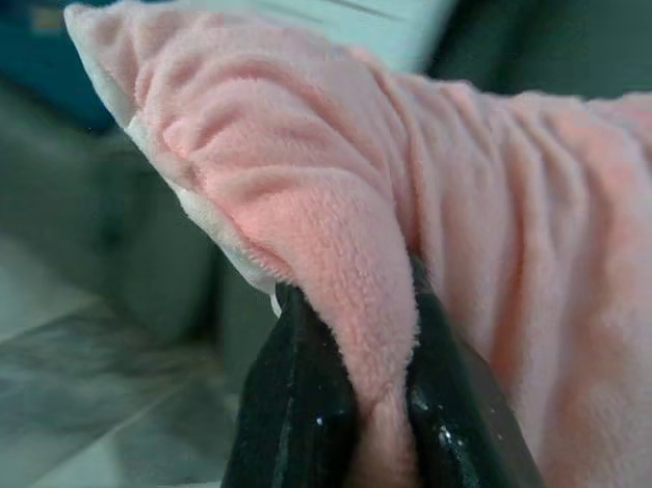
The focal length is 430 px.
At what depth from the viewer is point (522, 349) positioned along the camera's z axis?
0.09 metres

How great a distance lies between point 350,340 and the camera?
6.1cm

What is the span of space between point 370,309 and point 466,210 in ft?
0.17

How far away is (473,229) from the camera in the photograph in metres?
0.10

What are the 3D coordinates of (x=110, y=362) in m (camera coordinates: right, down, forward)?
(-0.497, 0.275, 0.967)

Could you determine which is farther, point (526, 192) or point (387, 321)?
point (526, 192)

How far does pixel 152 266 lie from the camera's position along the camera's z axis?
0.87 m

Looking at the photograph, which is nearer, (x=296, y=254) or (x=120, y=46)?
(x=296, y=254)

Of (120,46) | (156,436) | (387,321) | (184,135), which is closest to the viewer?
(387,321)

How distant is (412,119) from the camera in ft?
0.37

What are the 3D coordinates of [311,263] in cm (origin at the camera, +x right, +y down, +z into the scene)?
(-0.2, 0.3, 6.6)

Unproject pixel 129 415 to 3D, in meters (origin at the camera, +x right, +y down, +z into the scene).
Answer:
(-0.422, 0.370, 0.898)

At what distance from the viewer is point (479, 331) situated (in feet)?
0.28

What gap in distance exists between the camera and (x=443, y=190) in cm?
10.5

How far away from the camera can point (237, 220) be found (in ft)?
0.27

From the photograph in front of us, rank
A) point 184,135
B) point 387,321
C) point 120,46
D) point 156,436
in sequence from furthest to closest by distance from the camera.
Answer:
point 156,436 → point 120,46 → point 184,135 → point 387,321

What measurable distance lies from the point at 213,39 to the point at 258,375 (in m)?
0.09

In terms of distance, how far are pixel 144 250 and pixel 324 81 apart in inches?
33.55

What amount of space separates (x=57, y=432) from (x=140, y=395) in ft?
0.53

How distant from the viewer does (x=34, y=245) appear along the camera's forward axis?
100.9 cm

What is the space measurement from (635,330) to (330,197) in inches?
2.80

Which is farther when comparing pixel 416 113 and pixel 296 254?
pixel 416 113
